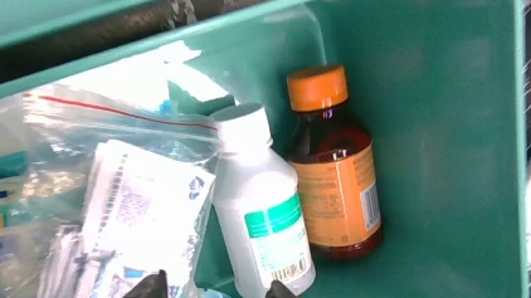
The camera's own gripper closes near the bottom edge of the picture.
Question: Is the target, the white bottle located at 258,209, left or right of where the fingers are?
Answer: right

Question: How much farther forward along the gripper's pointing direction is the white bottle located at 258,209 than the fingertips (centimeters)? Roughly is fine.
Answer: 8 cm

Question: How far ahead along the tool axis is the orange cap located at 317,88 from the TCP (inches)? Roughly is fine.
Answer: 5 in

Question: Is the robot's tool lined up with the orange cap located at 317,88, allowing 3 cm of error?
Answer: nope

